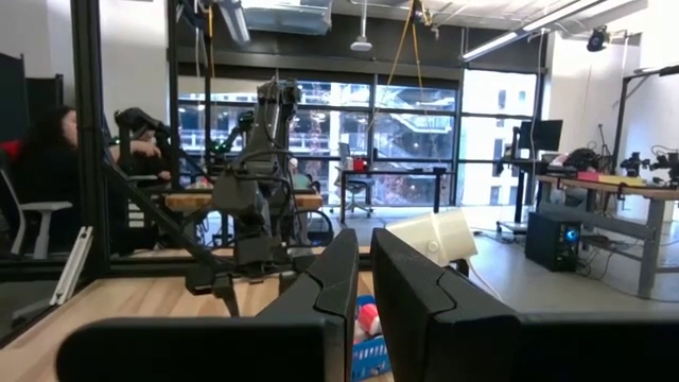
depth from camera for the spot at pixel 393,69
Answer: Approximately 4.375 meters
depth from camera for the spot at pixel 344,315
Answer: Approximately 0.060 meters
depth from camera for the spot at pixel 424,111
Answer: Approximately 4.494 meters
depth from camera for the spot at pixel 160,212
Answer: Approximately 0.710 meters
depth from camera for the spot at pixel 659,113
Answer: Approximately 3.284 meters
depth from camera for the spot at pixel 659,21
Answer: Approximately 3.569 meters
